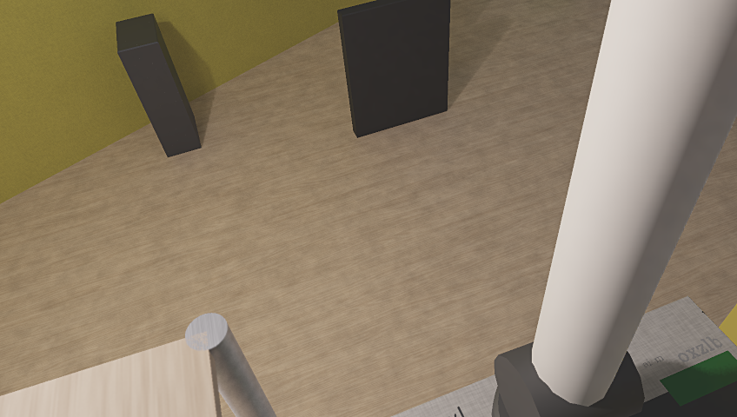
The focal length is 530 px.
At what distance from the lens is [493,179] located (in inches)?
79.77

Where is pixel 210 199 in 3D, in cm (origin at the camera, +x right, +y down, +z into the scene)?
(-62.3, -3.6, 208.3)

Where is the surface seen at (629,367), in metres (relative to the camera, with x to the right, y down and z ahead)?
(0.229, 0.139, 0.462)

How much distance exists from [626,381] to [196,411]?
397mm

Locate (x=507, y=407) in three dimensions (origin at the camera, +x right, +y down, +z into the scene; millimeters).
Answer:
(138, 197, 523)

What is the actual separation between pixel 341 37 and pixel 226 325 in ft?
6.12

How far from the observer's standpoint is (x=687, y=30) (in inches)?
8.62

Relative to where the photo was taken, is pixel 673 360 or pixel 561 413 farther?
pixel 673 360

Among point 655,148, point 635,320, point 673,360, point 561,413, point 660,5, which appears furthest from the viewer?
point 673,360

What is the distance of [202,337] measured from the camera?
0.709ft

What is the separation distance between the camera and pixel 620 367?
1.513ft

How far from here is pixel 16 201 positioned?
2173 mm

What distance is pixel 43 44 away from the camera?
6.559ft

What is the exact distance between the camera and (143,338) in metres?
1.67

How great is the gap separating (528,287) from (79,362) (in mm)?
1425

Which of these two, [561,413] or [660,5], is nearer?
[660,5]

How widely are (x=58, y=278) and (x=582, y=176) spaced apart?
200.3cm

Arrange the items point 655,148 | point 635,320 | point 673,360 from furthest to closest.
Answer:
point 673,360, point 635,320, point 655,148

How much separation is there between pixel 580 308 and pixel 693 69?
0.616 feet

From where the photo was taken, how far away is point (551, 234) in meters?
1.82

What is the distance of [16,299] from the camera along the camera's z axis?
182.2 cm

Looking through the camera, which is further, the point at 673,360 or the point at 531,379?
the point at 673,360

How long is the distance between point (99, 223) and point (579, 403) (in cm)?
201.0
